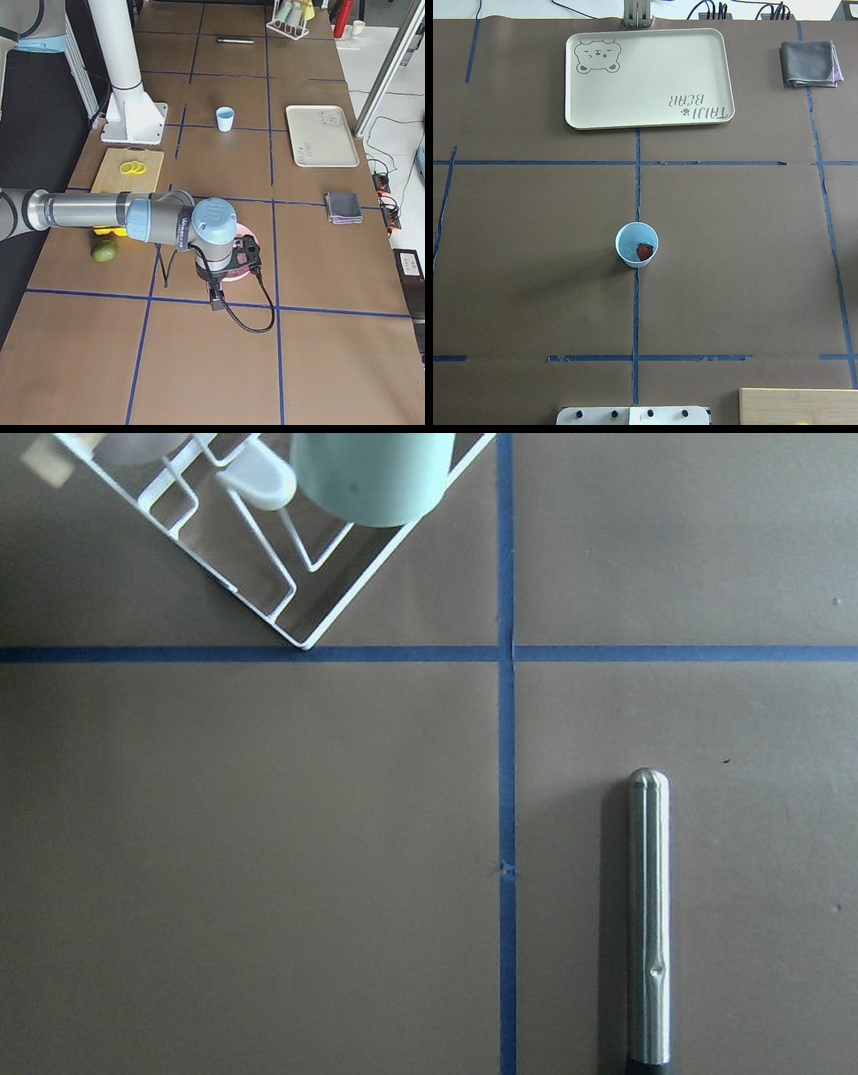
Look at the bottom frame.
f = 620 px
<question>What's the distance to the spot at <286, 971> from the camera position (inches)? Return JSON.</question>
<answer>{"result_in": 15.1}</answer>
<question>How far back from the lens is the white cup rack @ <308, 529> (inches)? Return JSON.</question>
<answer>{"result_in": 14.9}</answer>
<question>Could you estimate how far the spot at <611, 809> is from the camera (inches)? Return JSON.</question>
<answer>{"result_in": 15.2}</answer>
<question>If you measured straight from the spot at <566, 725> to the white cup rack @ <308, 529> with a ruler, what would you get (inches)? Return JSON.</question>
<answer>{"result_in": 7.8}</answer>
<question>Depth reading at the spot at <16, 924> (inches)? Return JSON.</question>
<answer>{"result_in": 14.9}</answer>
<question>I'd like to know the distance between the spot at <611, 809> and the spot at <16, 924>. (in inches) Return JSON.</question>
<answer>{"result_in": 14.6}</answer>
